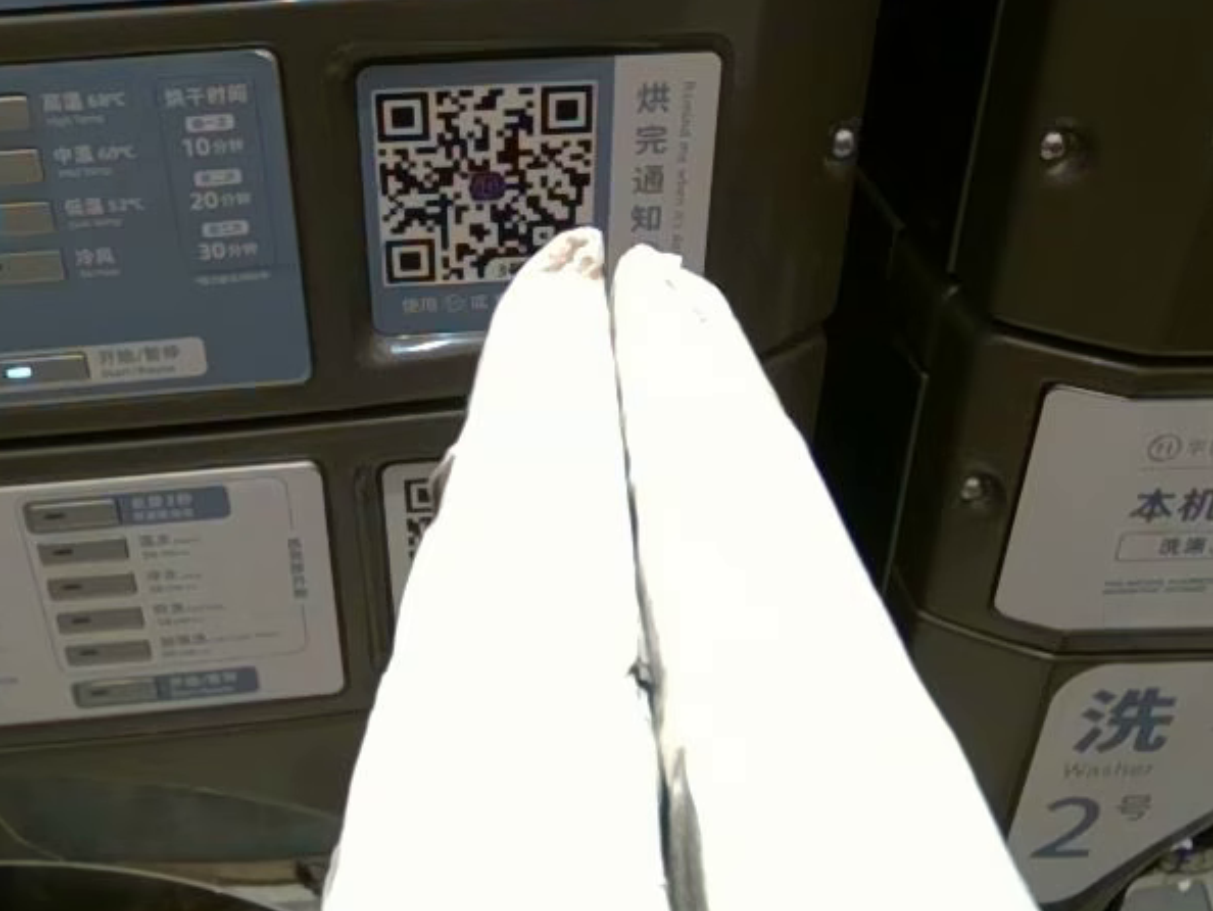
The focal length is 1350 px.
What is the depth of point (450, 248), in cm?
39.3
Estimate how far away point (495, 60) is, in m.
0.362
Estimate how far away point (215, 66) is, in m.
0.348
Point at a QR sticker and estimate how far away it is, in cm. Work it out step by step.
Location: (489, 150)
Opposite edges: (378, 188), (594, 179)
Apparent size = sqrt((594 - 378)^2 + (188 - 179)^2) = 216 px
Actual size: about 6.2 cm
Distance = focal length * actual size / apparent size = 1350 * 6.2 / 216 = 38.8 cm
